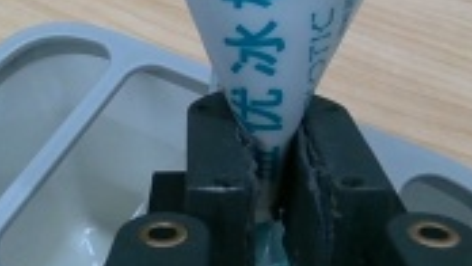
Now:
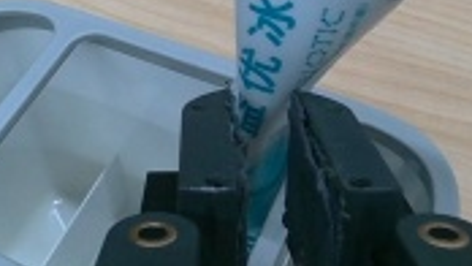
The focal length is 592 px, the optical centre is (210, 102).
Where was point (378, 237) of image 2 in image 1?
on the gripper
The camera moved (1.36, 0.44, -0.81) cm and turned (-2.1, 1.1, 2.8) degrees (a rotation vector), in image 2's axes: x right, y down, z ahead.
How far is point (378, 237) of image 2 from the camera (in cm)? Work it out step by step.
Same point in image 1: it moves with the camera, so can't triangulate
Depth ≈ 7.5 cm
